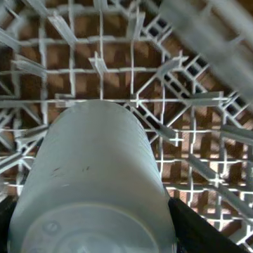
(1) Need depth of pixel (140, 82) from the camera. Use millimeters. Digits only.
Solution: 291
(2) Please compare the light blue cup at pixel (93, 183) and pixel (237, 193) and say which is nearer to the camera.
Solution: light blue cup at pixel (93, 183)
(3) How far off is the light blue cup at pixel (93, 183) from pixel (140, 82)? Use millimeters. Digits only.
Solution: 234
